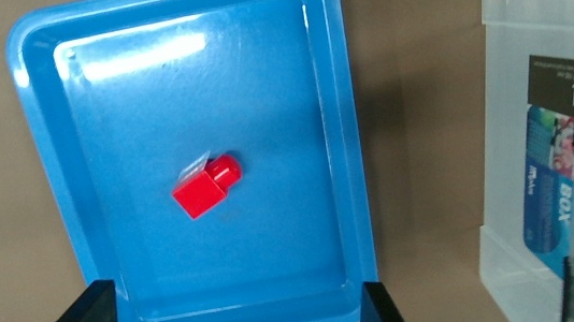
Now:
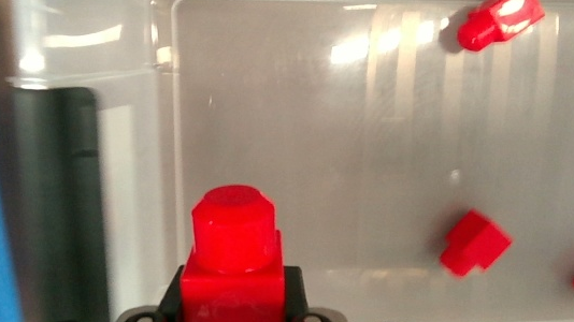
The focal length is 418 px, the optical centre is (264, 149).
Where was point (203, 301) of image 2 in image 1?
moved
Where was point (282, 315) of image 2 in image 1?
on the gripper
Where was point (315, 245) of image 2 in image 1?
out of view
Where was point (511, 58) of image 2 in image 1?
out of view
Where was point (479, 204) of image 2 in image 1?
out of view
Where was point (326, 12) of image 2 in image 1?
out of view
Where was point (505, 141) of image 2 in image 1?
out of view
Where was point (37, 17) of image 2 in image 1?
out of view
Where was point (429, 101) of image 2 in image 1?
out of view
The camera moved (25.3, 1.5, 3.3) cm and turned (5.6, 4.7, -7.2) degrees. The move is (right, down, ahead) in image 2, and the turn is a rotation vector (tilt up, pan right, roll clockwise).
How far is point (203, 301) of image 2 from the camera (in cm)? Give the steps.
In image 1: it moved, so can't triangulate
Depth by eye ≈ 12.5 cm
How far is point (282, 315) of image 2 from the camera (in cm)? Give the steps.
In image 1: it moves with the camera, so can't triangulate
Depth by eye ≈ 12.6 cm
